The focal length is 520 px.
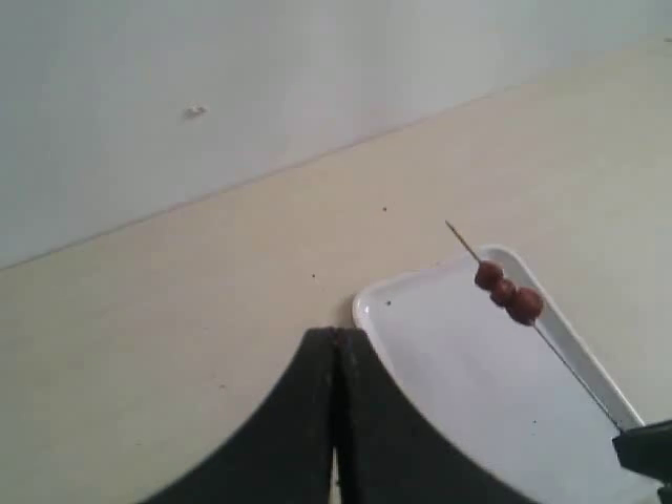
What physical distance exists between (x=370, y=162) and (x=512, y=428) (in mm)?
355

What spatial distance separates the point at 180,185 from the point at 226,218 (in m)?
0.065

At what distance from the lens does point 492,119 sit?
718mm

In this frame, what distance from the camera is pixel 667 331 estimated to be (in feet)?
1.701

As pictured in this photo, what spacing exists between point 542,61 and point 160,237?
0.573 metres

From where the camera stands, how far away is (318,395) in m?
0.086

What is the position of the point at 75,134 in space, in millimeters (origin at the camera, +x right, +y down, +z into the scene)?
(-244, -88, 492)

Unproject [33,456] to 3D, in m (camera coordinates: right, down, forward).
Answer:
(-0.262, 0.198, 0.453)

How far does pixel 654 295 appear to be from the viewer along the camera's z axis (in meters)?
0.544

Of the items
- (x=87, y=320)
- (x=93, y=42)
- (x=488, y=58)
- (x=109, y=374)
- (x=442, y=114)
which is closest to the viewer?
(x=93, y=42)

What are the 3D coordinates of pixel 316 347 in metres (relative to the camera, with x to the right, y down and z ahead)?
(-0.004, 0.024, 0.104)

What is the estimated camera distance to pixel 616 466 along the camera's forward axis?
44.0cm

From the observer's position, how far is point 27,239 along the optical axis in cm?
56.2

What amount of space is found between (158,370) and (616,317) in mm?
459

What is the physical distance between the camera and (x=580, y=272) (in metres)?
0.563

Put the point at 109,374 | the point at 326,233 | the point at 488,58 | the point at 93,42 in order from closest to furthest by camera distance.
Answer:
the point at 93,42 < the point at 109,374 < the point at 326,233 < the point at 488,58

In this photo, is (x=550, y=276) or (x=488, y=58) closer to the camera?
(x=550, y=276)

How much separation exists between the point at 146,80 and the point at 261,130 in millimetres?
146

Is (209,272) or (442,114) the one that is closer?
(209,272)

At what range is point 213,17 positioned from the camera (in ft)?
1.524

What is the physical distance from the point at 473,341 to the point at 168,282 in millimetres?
325

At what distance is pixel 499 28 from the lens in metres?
0.647
